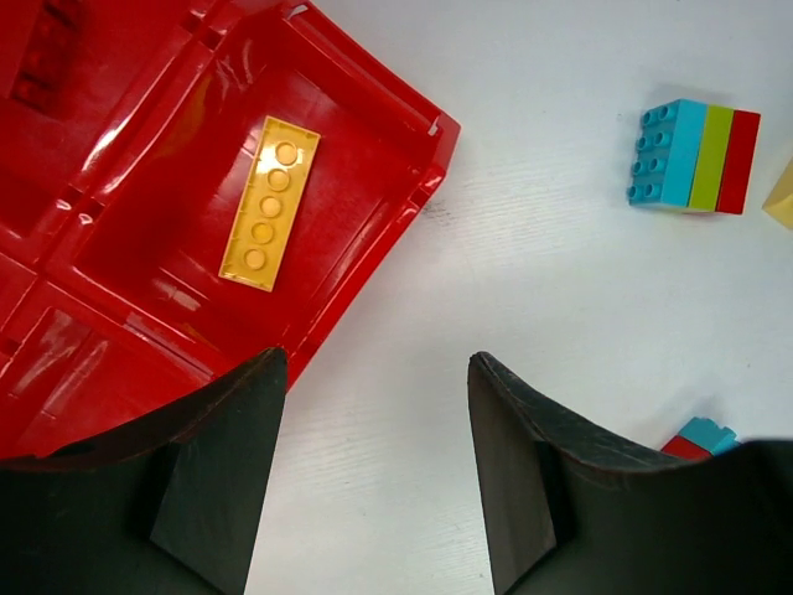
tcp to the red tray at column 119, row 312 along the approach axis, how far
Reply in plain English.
Along the tool axis, the red tray sits beyond the tool tip by 49 mm.

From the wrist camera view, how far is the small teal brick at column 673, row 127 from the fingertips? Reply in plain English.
Straight-line range from the fingertips to the small teal brick at column 673, row 127: 260 mm.

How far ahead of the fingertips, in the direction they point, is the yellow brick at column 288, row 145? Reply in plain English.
The gripper's remaining advance to be level with the yellow brick at column 288, row 145 is 162 mm.

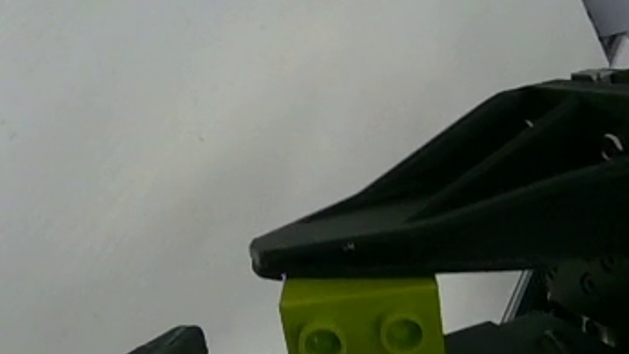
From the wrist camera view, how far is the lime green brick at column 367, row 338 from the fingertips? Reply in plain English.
Straight-line range from the fingertips to the lime green brick at column 367, row 338: 11 mm.

